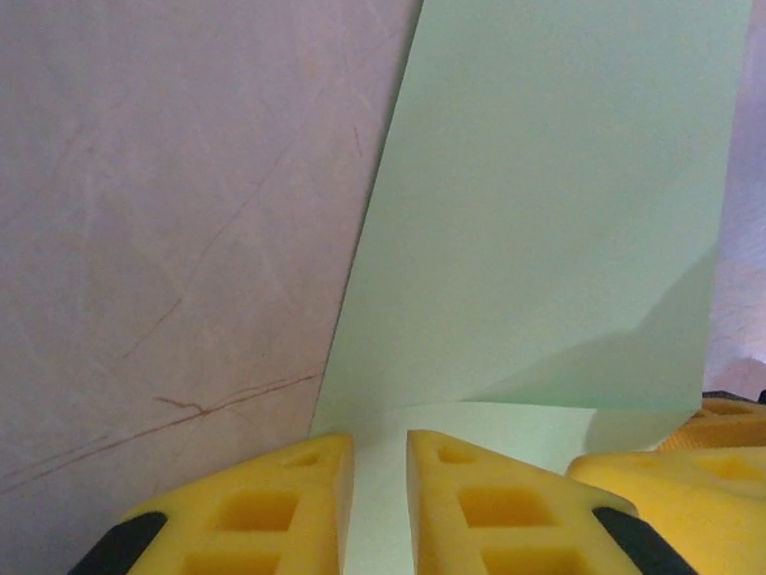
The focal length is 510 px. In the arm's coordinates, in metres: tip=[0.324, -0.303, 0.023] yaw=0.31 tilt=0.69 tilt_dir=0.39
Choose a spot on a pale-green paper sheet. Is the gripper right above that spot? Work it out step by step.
Pale-green paper sheet: pixel (532, 276)
Where the gripper would land: (364, 448)
Offset right in the image ≈ 0.044 m
Offset up in the image ≈ 0.024 m
Image right, in the arm's axes = (cos(yaw), sin(yaw)) = (cos(0.31), sin(0.31)) = (0.952, 0.305)
Image up, in the arm's axes = (-sin(yaw), cos(yaw)) = (-0.305, 0.952)
Move = offset right * image right + offset up * image up = 0.044 * (0.952, 0.305) + 0.024 * (-0.305, 0.952) = (0.035, 0.036) m
Target = tip + move = (0.324, -0.303) + (0.035, 0.036) = (0.359, -0.267) m
Length of the move = sqrt(0.035^2 + 0.036^2) = 0.050 m
Lined up (within 0.02 m)? 0.050 >= 0.02, so no
